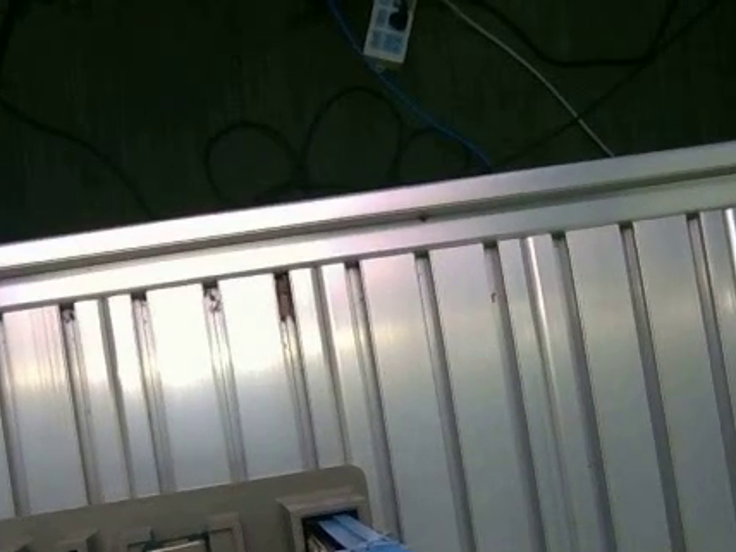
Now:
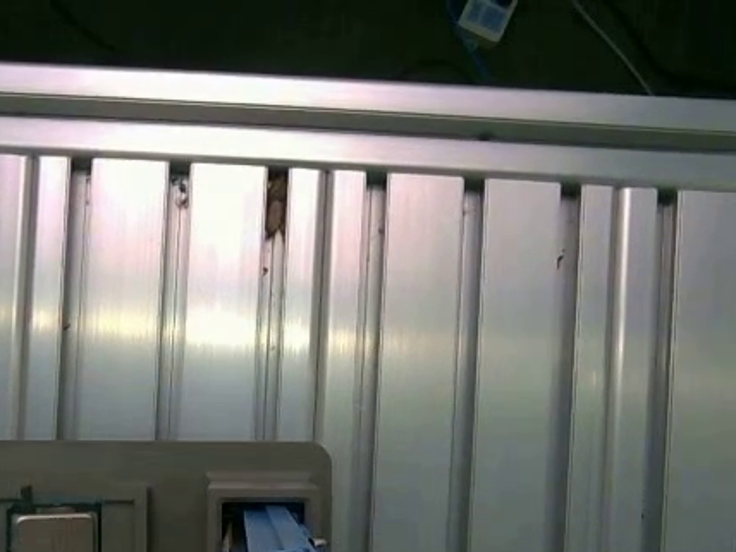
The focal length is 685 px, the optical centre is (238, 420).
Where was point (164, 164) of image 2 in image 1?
[198, 285]
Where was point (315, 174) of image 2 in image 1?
[307, 271]
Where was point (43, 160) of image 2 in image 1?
[111, 299]
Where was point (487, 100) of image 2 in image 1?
[418, 193]
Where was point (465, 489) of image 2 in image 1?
[459, 472]
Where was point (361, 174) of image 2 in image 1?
[340, 264]
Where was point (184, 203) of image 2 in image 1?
[216, 308]
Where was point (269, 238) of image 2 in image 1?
[282, 321]
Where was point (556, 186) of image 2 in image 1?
[479, 245]
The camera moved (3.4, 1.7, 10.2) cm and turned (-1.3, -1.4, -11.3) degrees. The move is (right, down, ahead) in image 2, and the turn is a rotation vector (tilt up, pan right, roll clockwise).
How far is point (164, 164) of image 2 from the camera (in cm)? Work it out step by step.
Match in image 1: (198, 285)
Lens distortion: small
Without the rotation = (198, 285) rotated by (1.3, 1.4, 11.3) degrees = (243, 265)
Parallax in y = 265 - 164 = 101 px
Pixels from centre = 265 - 420 = -155 px
Depth = (focal length * move down - pixels from centre * move ahead) / parallax = (685 * 1.7 - (-155) * 10.2) / 101 = (1164.5 - (-1581)) / 101 = 2745.5 / 101 = 27.2 cm
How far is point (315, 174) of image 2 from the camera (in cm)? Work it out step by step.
Match in image 1: (307, 271)
Lens distortion: small
Without the rotation = (307, 271) rotated by (1.3, 1.4, 11.3) degrees = (354, 272)
Parallax in y = 272 - 174 = 98 px
Pixels from centre = 272 - 420 = -148 px
Depth = (focal length * move down - pixels from centre * move ahead) / parallax = (685 * 1.7 - (-148) * 10.2) / 98 = (1164.5 - (-1509.6)) / 98 = 2674.1 / 98 = 27.3 cm
